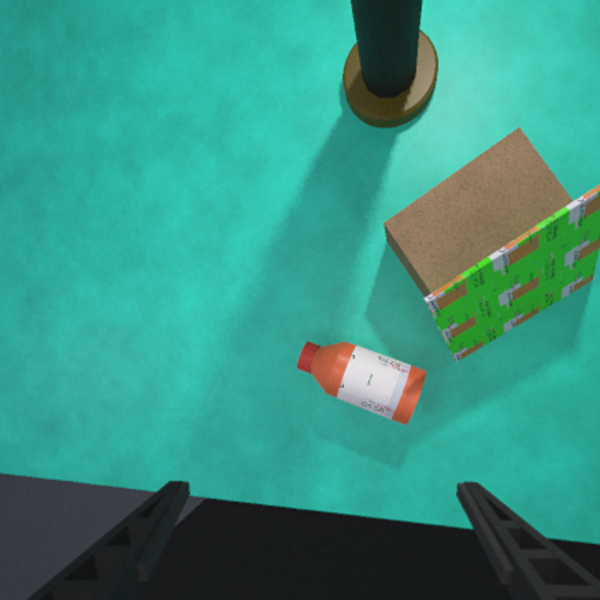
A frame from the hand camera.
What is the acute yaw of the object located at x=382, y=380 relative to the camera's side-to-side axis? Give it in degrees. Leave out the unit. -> 20
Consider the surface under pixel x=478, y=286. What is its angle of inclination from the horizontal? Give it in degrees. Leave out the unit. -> 61
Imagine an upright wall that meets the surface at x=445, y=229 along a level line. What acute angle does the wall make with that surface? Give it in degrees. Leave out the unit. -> 90
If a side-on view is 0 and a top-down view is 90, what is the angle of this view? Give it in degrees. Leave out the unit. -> 76
